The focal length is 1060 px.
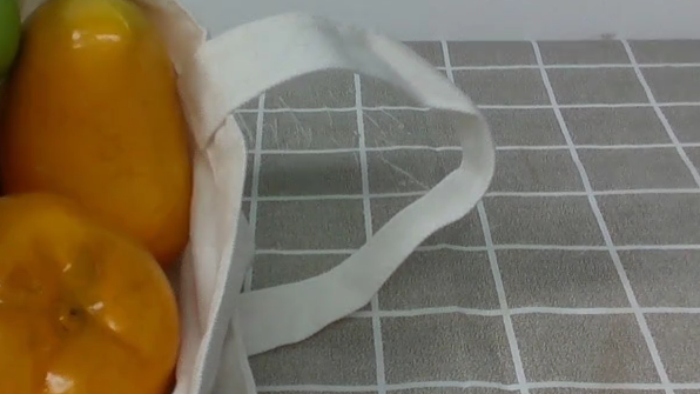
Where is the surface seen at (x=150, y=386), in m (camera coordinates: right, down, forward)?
(-0.055, 0.053, 0.293)

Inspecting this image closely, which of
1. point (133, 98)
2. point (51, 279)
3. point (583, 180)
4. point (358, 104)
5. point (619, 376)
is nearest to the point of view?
point (51, 279)

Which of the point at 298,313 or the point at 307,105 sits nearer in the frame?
the point at 298,313

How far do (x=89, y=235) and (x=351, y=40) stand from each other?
3.84 inches

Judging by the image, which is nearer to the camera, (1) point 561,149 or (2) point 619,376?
(2) point 619,376

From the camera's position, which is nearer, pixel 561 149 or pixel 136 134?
pixel 136 134

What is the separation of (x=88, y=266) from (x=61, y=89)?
5.6 centimetres

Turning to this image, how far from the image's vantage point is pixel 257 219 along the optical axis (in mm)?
454

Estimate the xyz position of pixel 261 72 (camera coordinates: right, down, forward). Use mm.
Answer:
(-26, -36, 311)

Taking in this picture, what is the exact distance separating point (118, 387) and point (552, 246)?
21.4cm

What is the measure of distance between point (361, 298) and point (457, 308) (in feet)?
0.127

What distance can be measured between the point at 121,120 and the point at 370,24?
1.031 ft

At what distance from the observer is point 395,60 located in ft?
1.093

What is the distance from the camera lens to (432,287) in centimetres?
41.2

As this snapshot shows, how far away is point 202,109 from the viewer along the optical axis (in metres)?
0.322

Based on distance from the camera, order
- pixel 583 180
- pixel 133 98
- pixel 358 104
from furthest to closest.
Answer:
pixel 358 104 → pixel 583 180 → pixel 133 98

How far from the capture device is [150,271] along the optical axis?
303 millimetres

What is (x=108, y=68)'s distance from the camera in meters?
0.309

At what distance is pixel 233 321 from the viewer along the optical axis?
0.350 m

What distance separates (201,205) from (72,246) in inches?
2.06

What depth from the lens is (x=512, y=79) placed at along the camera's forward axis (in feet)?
1.877

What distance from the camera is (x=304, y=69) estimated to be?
30.9 cm

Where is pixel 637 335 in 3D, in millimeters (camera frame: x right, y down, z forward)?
(104, 51, 389)
